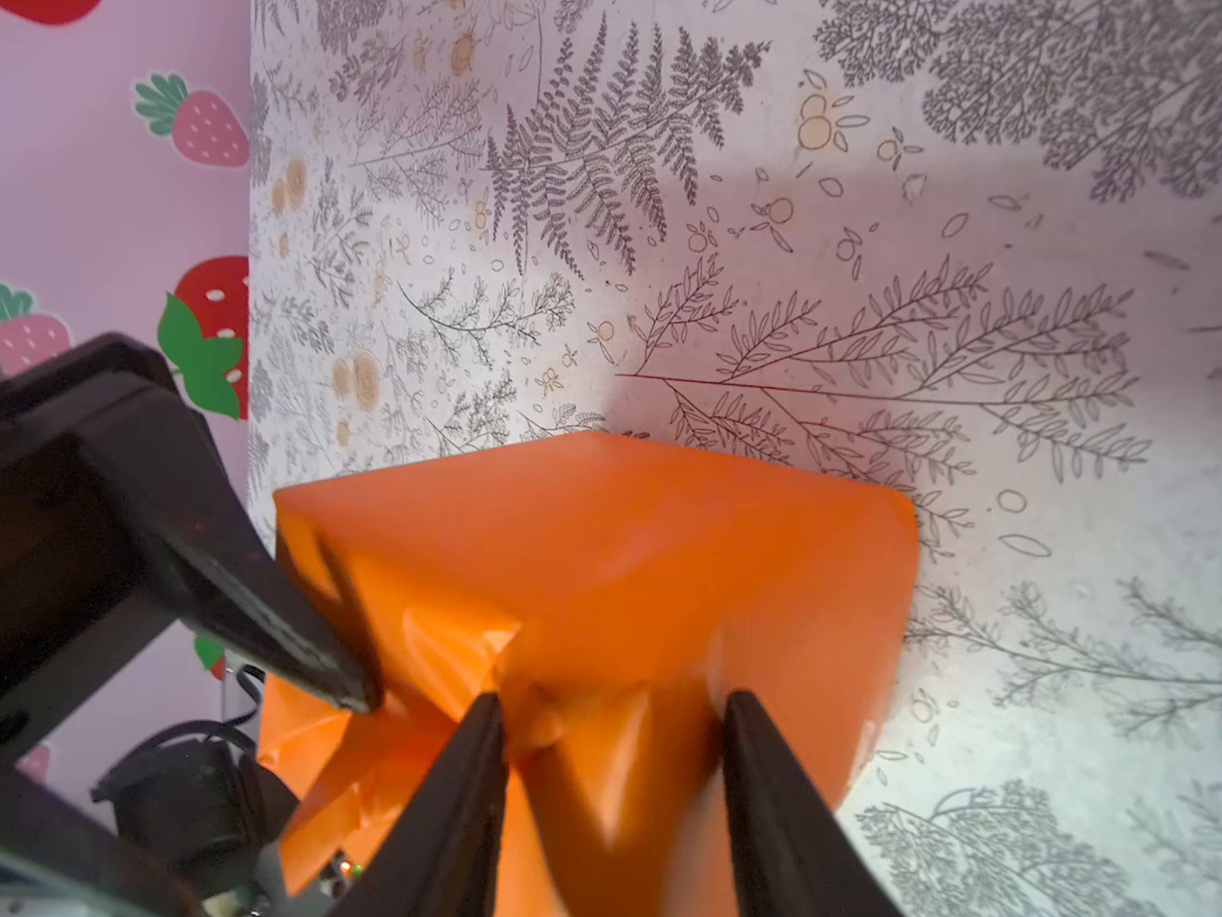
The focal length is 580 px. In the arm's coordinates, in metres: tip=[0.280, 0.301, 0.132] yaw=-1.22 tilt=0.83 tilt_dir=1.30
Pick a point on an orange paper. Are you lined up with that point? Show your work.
Orange paper: pixel (612, 579)
Going straight down, the gripper lands at: (611, 728)
Error right in the image: about -0.008 m
Error up in the image: about 0.020 m
Image right, in the arm's axes = (cos(yaw), sin(yaw)) = (cos(-1.22), sin(-1.22)) = (0.344, -0.939)
Image up, in the arm's axes = (-sin(yaw), cos(yaw)) = (0.939, 0.344)
Move = error right * image right + error up * image up = -0.008 * (0.344, -0.939) + 0.020 * (0.939, 0.344) = (0.016, 0.014) m
Goal = tip + move = (0.280, 0.301) + (0.016, 0.014) = (0.296, 0.315) m
Length of the move = sqrt(0.016^2 + 0.014^2) = 0.021 m
Lined up (within 0.02 m)? 0.021 >= 0.02, so no
